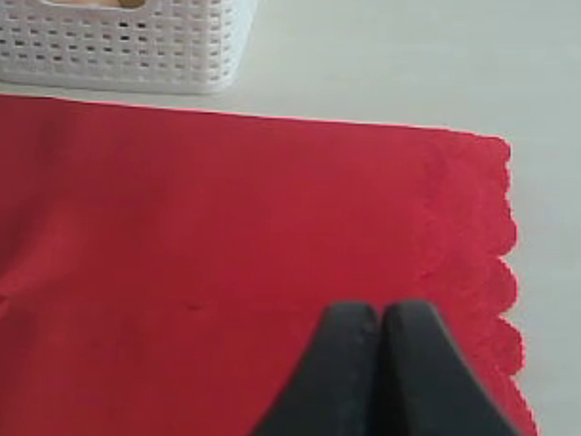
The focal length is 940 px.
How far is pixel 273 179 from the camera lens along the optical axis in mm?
420

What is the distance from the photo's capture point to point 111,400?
33.1 cm

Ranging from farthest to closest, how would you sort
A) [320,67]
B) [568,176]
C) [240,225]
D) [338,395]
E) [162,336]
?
1. [320,67]
2. [568,176]
3. [240,225]
4. [162,336]
5. [338,395]

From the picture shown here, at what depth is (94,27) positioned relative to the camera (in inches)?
18.36

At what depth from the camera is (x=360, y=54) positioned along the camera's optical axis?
52.3cm

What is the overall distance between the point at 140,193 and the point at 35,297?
0.068 m

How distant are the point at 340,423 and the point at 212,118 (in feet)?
1.220

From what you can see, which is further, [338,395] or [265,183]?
[265,183]

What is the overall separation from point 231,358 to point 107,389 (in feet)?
0.140

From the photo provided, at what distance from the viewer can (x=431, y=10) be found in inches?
22.21

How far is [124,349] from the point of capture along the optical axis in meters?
0.348

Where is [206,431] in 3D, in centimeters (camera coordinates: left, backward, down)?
(2.7, -32.3, 6.9)

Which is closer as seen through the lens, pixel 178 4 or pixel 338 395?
pixel 338 395

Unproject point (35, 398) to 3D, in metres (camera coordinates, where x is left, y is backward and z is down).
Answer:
(0.084, -0.332, 0.059)

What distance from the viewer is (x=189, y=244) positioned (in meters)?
0.389

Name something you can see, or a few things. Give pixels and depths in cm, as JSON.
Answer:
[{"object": "red cloth", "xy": [54, 261], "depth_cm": 38.1}]

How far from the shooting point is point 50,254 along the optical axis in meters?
0.385

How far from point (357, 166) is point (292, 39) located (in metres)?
0.138
